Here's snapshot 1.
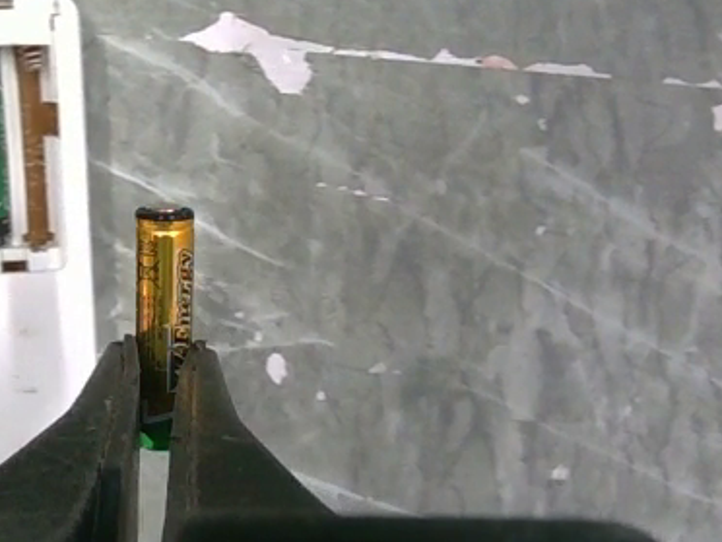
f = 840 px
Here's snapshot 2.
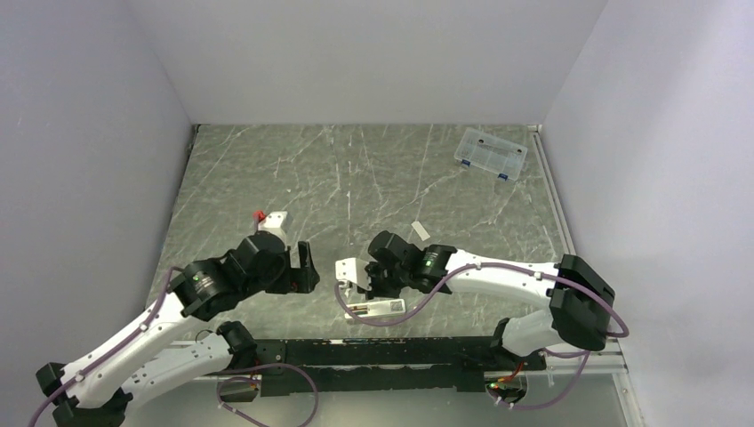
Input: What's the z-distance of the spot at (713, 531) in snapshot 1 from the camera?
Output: Approximately 0.290 metres.
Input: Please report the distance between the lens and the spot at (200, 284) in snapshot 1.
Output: Approximately 0.216 metres.
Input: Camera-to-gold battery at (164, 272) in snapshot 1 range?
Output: Approximately 0.136 metres.
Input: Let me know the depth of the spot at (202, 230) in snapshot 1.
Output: Approximately 0.213 metres.
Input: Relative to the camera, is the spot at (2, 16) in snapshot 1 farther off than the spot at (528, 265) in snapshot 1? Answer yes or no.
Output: No.
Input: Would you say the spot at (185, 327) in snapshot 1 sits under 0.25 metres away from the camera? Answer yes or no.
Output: Yes.
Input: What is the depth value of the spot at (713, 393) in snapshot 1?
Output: Approximately 0.277 metres.
